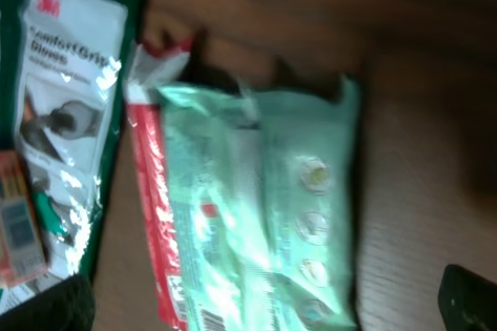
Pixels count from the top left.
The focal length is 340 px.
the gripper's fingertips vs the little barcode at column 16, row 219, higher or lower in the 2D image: lower
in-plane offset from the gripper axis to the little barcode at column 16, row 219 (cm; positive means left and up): 14, -3
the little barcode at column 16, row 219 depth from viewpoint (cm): 19
